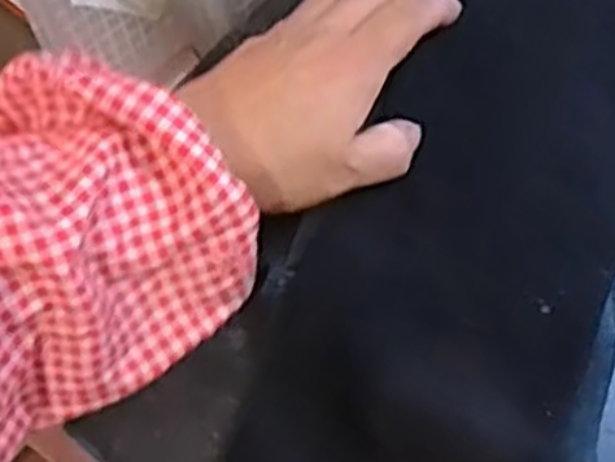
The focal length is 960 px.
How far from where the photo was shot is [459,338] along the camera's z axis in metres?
0.365

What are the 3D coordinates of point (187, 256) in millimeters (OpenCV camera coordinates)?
(-41, 9, 338)

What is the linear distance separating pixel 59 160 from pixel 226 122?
6.0cm

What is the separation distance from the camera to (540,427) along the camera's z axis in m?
0.353

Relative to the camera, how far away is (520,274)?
372 millimetres

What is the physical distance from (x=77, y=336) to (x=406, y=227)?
0.437 ft

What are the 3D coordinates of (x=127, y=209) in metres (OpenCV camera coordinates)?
(-0.059, -0.006, 0.328)

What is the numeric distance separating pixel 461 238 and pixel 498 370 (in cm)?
5.4

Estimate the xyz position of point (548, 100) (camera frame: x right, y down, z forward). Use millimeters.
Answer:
(99, -53, 400)

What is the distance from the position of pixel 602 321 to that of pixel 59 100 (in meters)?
0.216

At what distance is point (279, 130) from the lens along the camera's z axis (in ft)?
1.164

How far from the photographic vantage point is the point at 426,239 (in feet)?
1.232

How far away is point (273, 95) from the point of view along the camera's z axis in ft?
1.185

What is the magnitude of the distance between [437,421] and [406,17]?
158 mm

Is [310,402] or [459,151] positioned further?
[459,151]

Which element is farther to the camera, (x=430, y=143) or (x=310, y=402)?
(x=430, y=143)

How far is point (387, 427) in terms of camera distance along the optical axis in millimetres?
355

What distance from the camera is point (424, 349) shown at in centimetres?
36.3

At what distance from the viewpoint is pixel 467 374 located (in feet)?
1.183

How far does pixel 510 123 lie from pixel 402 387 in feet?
0.390
